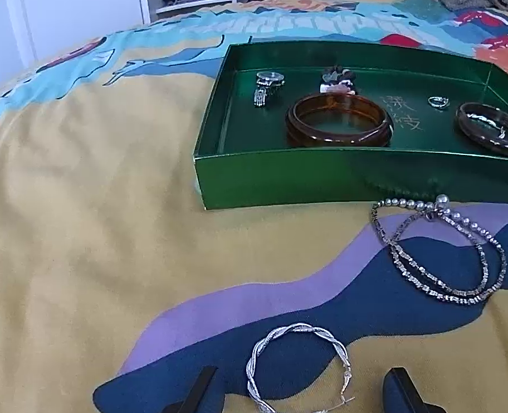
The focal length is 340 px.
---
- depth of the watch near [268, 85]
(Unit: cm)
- 27.4cm
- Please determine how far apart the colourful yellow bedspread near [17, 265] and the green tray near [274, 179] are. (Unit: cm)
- 16.5cm
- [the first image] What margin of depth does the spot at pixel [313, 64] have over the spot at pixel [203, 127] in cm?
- 14.9cm
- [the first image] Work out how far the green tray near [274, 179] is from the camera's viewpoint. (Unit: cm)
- 17.5cm
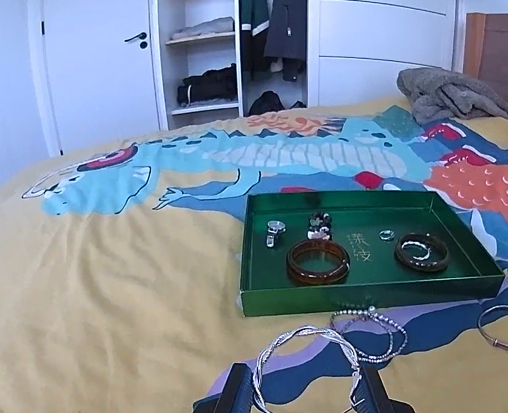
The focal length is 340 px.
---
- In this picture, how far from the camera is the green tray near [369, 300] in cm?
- 32.4cm
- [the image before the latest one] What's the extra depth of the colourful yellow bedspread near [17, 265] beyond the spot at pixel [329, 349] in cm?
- 5.8cm
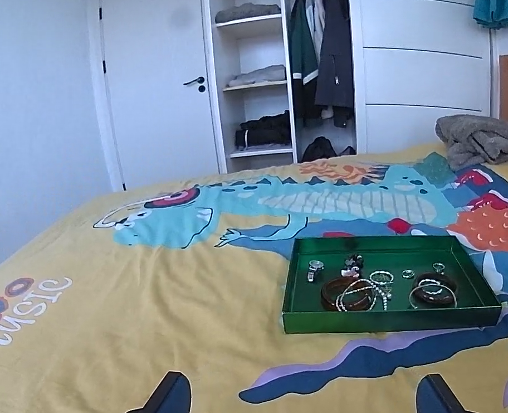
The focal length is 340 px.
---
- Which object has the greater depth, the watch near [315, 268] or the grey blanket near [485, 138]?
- the grey blanket
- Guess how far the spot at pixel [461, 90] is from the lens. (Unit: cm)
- 147.6cm
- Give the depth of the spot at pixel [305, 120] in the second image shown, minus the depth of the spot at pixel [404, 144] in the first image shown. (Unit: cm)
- 87.1cm
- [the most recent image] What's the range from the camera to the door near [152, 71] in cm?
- 233.1cm
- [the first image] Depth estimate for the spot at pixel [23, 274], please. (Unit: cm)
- 17.1cm
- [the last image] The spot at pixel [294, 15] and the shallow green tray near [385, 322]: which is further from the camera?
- the spot at pixel [294, 15]
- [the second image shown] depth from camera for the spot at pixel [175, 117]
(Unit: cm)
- 177.0cm
